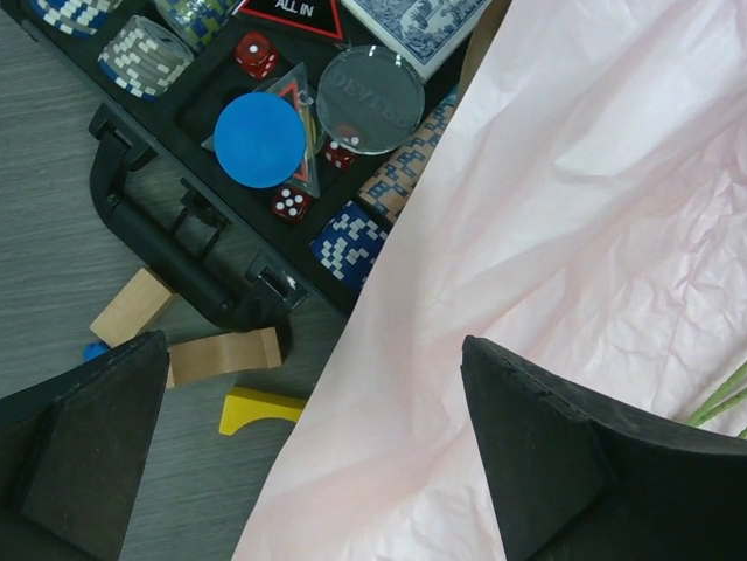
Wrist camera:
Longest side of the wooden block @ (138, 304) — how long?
Approximately 2.0 inches
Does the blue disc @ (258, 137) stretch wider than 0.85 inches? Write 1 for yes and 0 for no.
1
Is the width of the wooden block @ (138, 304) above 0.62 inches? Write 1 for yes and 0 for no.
1
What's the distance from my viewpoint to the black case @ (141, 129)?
Approximately 10.8 inches
